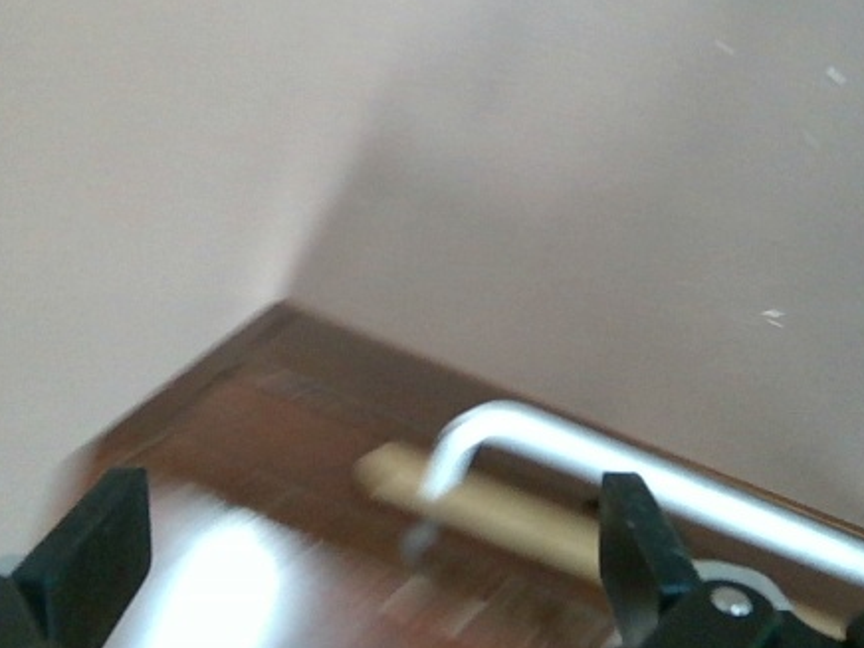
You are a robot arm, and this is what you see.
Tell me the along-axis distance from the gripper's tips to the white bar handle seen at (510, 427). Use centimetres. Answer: Approximately 9.8 centimetres.
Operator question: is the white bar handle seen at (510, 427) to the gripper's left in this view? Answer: Nope.
